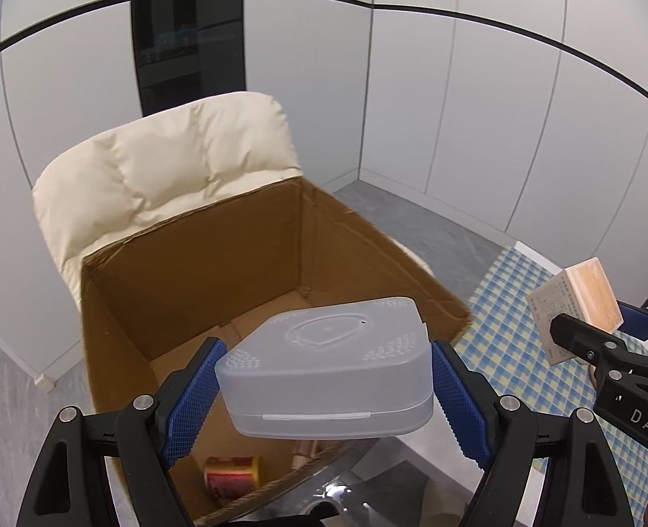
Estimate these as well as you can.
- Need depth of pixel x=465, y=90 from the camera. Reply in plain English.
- That's 101.6 centimeters.
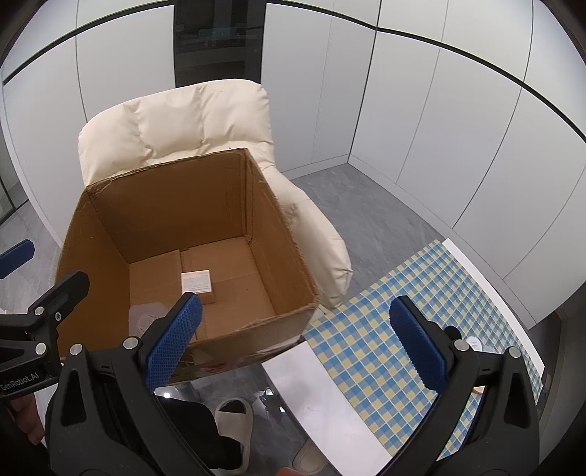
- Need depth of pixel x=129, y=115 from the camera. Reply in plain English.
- That's 38.0 centimeters.
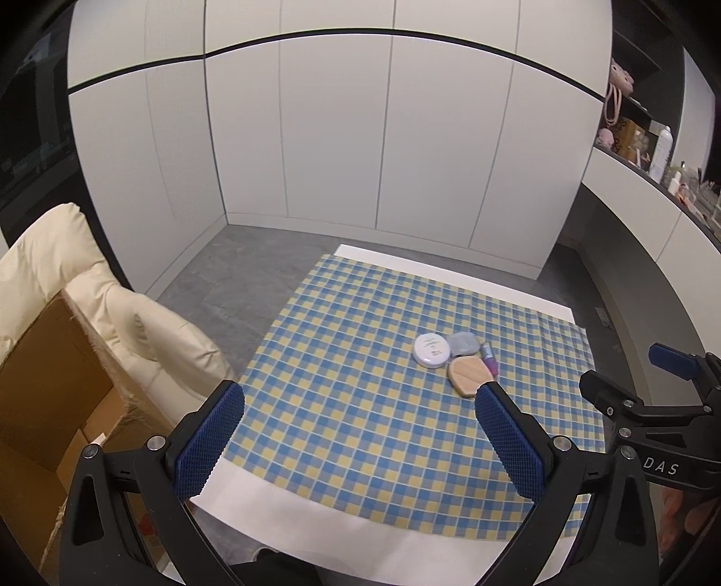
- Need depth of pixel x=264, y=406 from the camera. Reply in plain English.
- That's 33.0 centimeters.
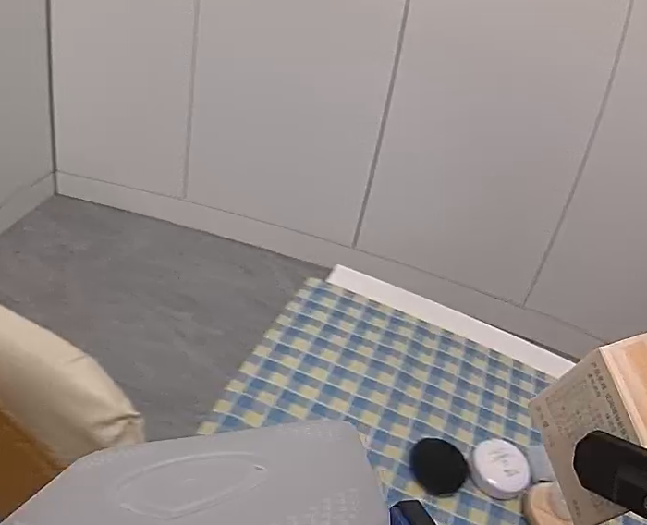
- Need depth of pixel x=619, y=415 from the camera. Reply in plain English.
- That's 15.9 centimeters.
